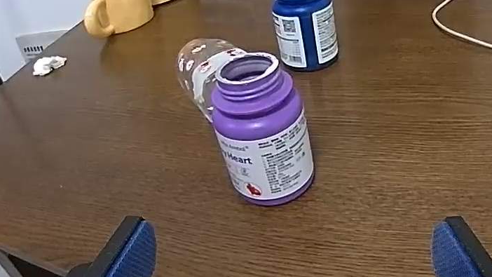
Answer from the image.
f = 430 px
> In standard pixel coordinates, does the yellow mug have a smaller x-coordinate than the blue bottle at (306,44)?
Yes
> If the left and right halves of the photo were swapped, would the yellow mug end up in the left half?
No
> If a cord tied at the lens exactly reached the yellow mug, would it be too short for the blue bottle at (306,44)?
No
